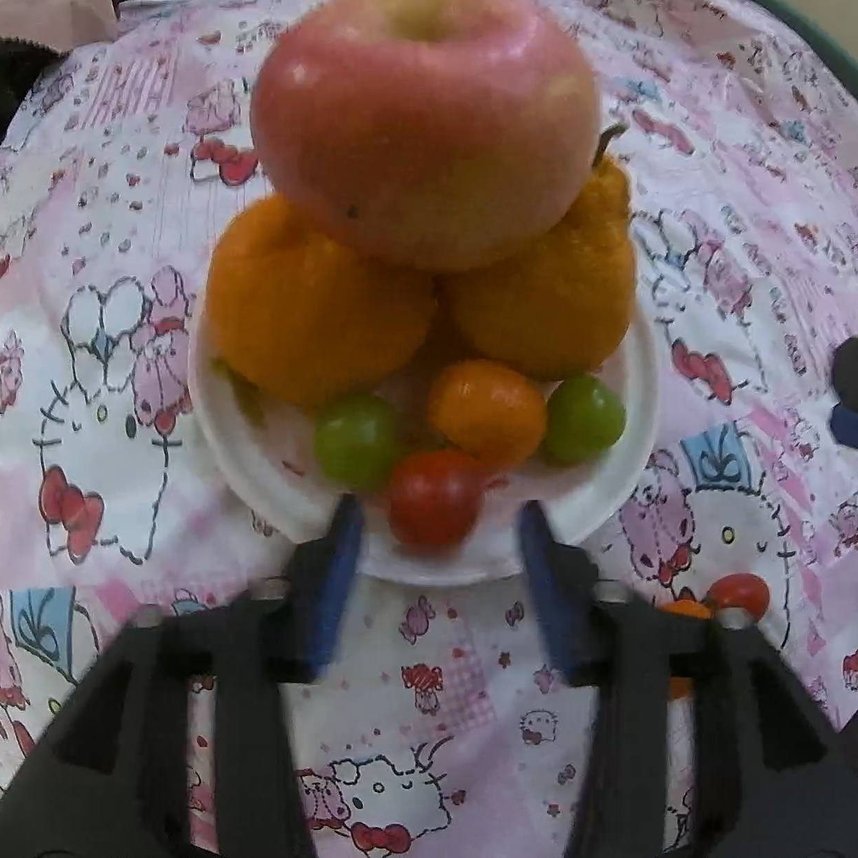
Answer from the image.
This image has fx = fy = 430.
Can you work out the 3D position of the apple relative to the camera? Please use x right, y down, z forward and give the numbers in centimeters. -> (-0.2, -4.6, 5.9)
